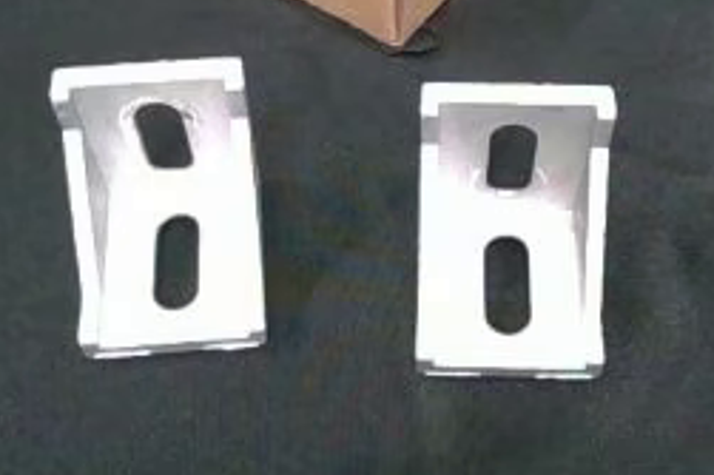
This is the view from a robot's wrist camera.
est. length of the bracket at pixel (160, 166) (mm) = 55
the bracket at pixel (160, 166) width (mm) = 35
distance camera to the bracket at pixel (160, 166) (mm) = 242
